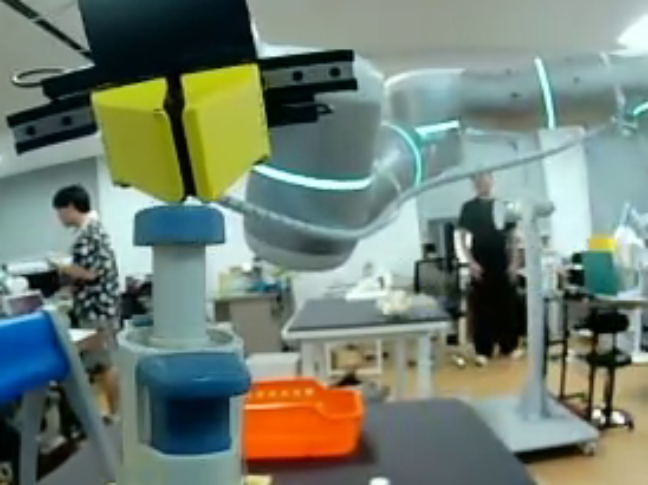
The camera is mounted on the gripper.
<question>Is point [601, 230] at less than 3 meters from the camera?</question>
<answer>No</answer>
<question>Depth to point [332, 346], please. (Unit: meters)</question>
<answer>The camera is separated from point [332, 346] by 4.23 meters.</answer>
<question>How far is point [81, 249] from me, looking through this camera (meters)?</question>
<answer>The estimated depth of point [81, 249] from the camera is 2.99 meters.</answer>
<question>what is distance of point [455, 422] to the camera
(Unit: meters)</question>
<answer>Relative to the camera, point [455, 422] sits at a depth of 0.82 meters.</answer>
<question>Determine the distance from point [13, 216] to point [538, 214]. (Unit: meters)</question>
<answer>Straight-line distance, point [13, 216] to point [538, 214]: 5.66 meters.</answer>
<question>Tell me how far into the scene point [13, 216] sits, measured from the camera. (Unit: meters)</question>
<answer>Point [13, 216] lies at roughly 5.31 meters from the camera.</answer>
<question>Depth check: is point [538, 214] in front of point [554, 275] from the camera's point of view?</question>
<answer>Yes</answer>
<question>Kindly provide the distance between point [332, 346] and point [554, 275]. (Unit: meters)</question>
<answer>The segment joining point [332, 346] and point [554, 275] has a length of 2.11 meters.</answer>
